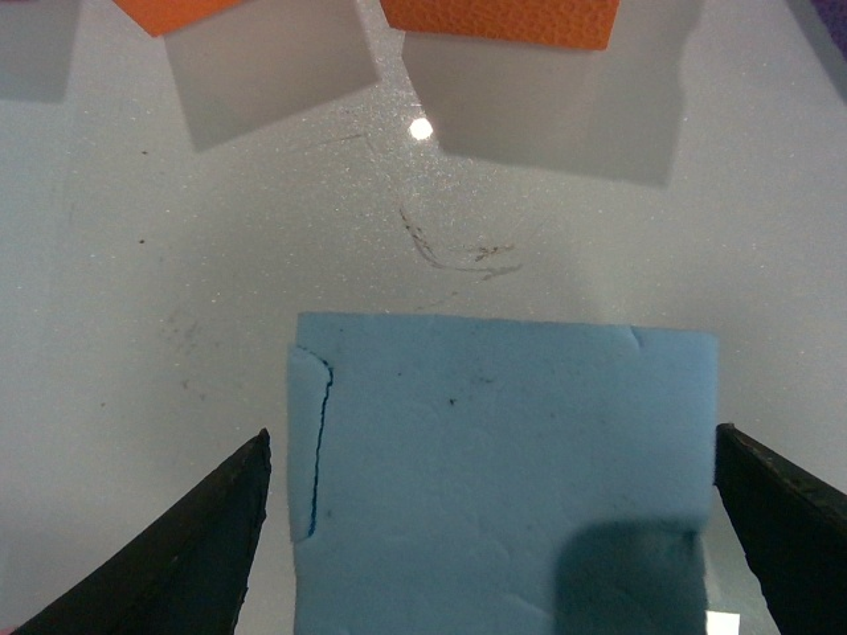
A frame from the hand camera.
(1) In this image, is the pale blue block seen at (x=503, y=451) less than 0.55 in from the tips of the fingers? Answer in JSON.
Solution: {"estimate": false}
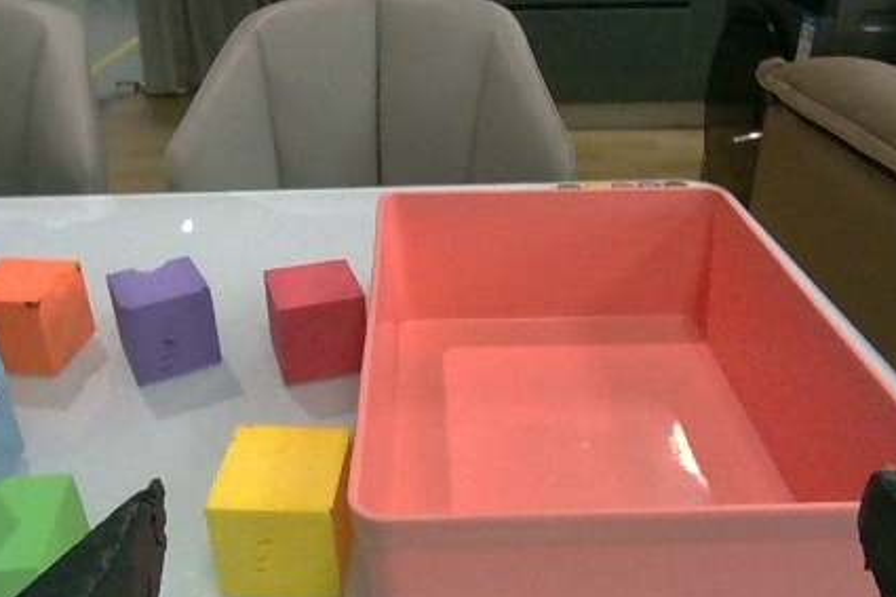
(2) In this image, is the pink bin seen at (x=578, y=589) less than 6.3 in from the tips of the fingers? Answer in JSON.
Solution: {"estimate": false}
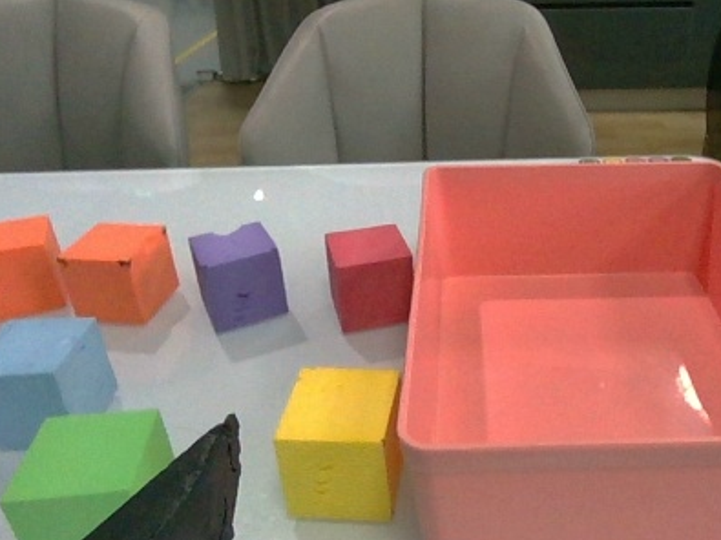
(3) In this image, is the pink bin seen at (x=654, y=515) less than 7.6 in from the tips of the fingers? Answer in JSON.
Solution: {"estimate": false}
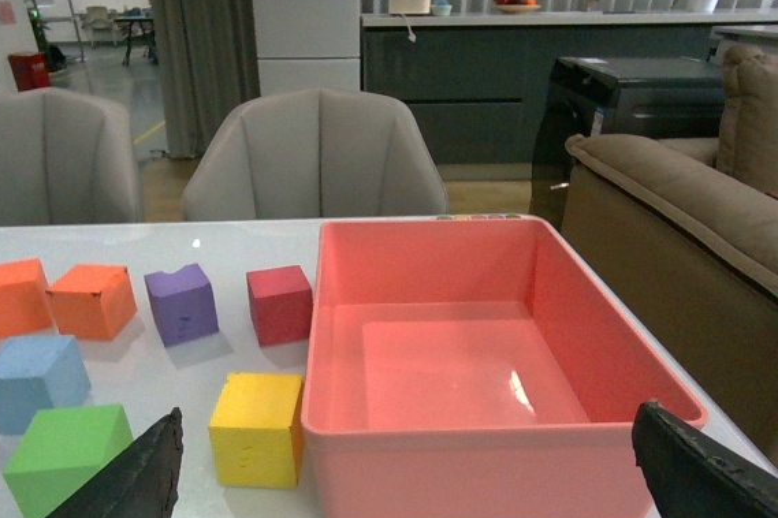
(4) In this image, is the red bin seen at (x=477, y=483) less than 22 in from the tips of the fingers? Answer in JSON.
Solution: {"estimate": true}
